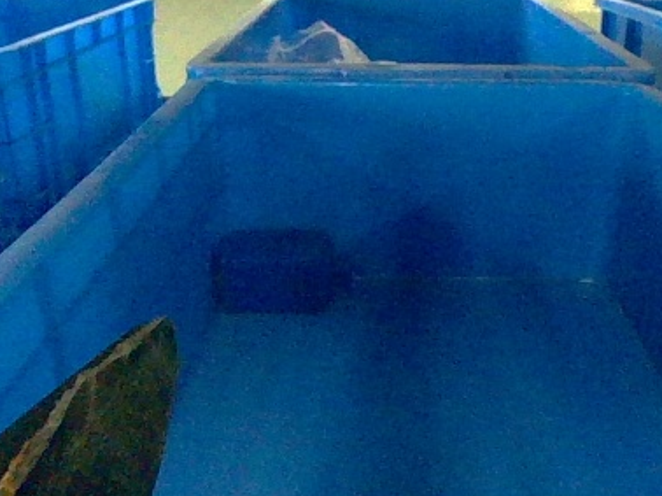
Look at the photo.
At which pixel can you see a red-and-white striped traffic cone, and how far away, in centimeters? This photo doesn't show any red-and-white striped traffic cone.
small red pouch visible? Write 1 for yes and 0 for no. 0
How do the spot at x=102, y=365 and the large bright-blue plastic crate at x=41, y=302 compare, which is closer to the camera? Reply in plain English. Between the spot at x=102, y=365 and the large bright-blue plastic crate at x=41, y=302, the lens is nearest to the spot at x=102, y=365.
